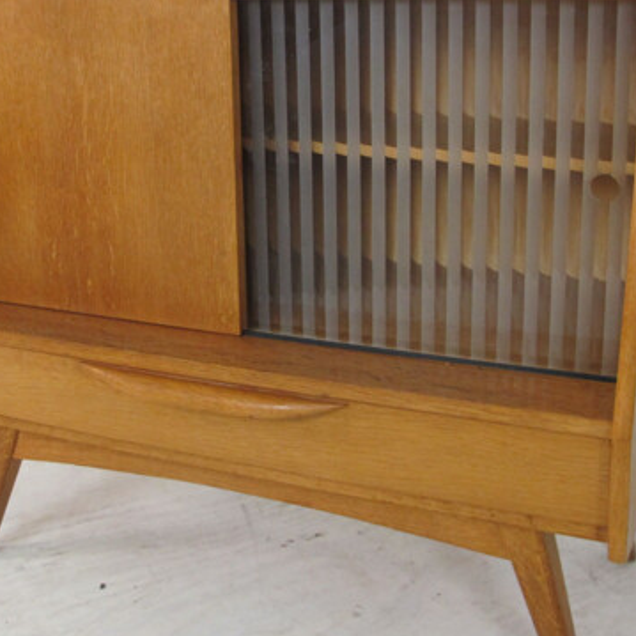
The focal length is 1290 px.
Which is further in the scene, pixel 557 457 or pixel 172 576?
pixel 172 576

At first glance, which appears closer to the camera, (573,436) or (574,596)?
(573,436)

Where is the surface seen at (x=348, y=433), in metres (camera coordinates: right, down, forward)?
(0.04, 0.14, 1.57)

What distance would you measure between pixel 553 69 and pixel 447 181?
0.19m

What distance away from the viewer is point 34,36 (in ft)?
5.41

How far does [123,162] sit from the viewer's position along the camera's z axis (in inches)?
65.1

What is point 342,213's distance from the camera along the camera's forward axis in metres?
1.64

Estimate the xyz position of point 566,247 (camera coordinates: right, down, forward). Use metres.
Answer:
(0.28, -0.08, 1.51)

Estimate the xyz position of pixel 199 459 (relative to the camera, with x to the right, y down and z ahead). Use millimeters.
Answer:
(-155, 185, 1689)

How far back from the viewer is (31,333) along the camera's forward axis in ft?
5.59

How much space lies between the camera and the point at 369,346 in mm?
1645

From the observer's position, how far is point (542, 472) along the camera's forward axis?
148 cm

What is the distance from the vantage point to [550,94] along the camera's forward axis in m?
1.47

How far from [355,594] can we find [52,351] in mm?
566

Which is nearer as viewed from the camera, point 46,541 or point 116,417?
point 116,417

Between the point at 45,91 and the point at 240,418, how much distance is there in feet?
1.64

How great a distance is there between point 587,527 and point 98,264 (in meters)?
0.71

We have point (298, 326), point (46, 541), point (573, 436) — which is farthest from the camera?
point (46, 541)

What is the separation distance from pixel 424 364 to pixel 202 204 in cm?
34

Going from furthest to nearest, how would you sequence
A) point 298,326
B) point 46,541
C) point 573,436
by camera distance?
1. point 46,541
2. point 298,326
3. point 573,436

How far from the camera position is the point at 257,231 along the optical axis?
1.68m

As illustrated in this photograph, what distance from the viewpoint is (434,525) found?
5.27ft

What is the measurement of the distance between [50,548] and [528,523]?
0.83 metres
